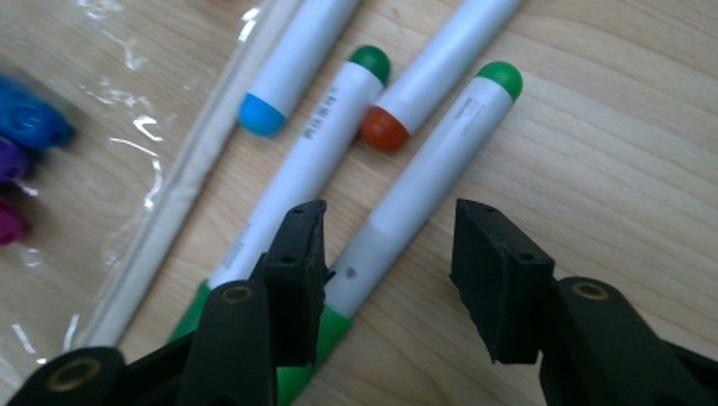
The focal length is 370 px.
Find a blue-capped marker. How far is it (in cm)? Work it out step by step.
Pixel: (290, 66)
Opposite edges: (275, 48), (314, 72)
Span in pixels = √((314 − 275)² + (72 − 48)²) = 46 px
Actual span ≈ 1.4 cm
Depth = focal length × actual span / span in pixels = 370 × 1.4 / 46 = 11.3 cm
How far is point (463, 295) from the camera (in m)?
0.089
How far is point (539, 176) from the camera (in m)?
0.118
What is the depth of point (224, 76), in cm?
13.0
